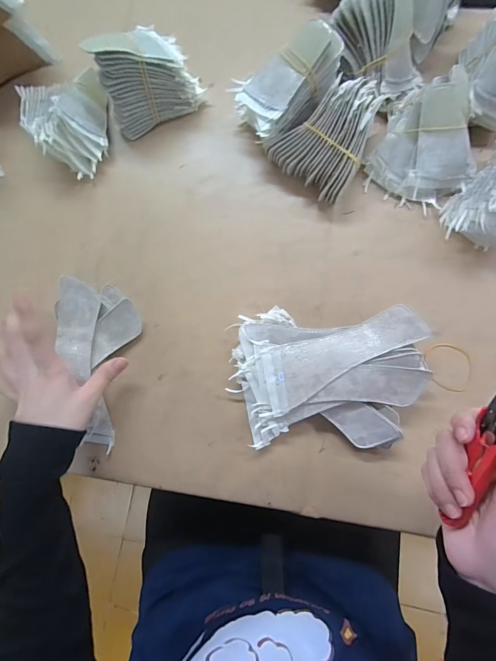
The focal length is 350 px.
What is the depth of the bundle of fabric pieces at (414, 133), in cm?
36.5
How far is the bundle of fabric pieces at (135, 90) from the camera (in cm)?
38.9
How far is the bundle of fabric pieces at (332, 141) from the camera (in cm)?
37.4
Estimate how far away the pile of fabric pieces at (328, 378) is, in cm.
35.0
